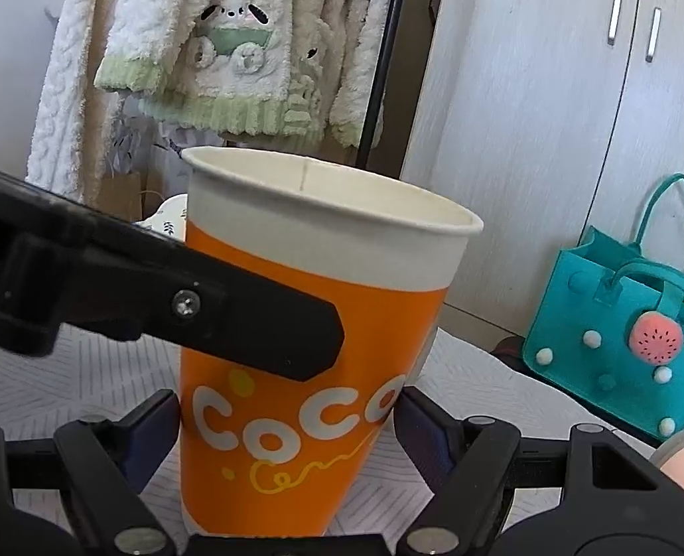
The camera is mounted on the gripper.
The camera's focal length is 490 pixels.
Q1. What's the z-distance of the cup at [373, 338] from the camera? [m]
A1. approximately 0.101 meters

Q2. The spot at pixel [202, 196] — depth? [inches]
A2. approximately 3.9 inches

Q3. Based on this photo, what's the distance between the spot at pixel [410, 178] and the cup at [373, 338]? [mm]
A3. approximately 838 millimeters

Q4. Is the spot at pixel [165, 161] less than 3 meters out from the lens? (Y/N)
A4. Y

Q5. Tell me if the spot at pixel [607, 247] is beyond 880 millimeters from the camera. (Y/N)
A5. N

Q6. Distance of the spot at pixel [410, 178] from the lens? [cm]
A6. approximately 90.6 centimeters

